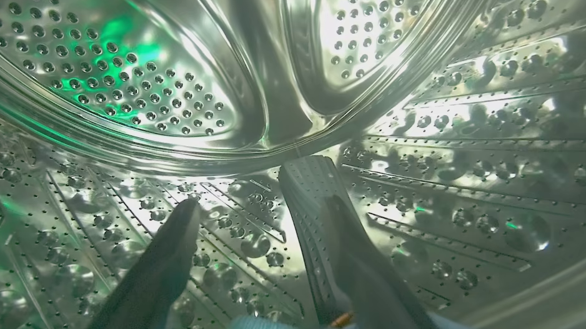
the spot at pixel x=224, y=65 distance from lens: 29 cm.
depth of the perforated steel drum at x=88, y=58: 26 cm.
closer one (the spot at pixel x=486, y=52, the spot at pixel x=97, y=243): The spot at pixel x=97, y=243.
